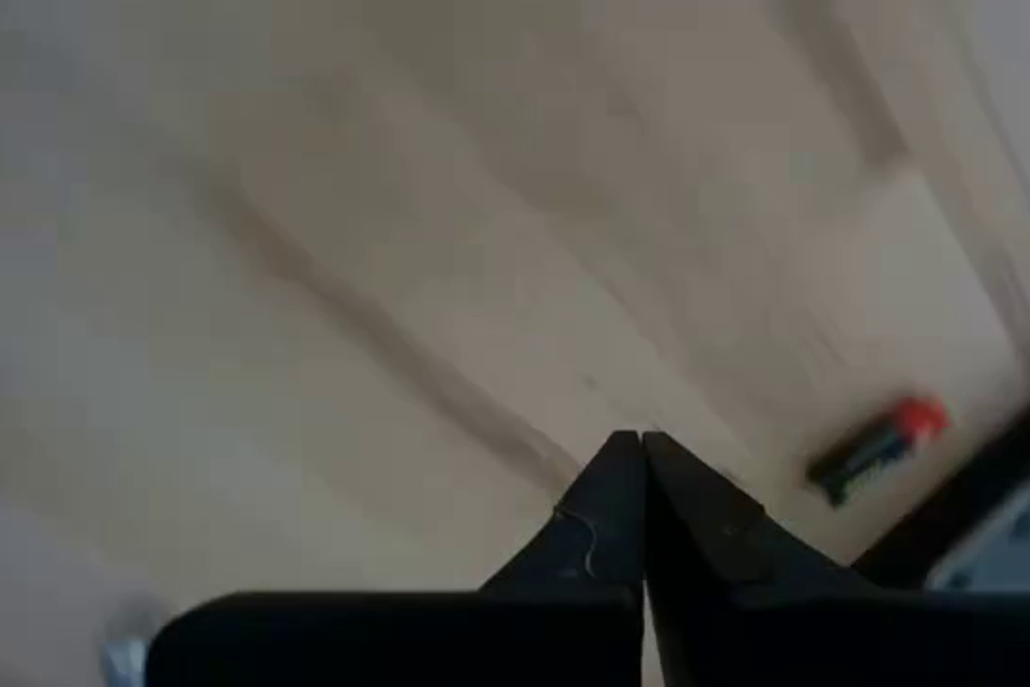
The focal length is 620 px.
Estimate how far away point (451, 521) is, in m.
0.183
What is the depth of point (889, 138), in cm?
17.6
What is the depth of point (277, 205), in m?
0.142
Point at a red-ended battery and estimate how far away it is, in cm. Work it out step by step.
Location: (891, 437)
Edges: (819, 488), (939, 402)
Size in pixels = √((939 − 819)² + (488 − 402)²) = 148 px
Physical size ≈ 5.2 cm
Distance from the camera = focal length × physical size / size in pixels = 620 × 5.2 / 148 = 21.8 cm
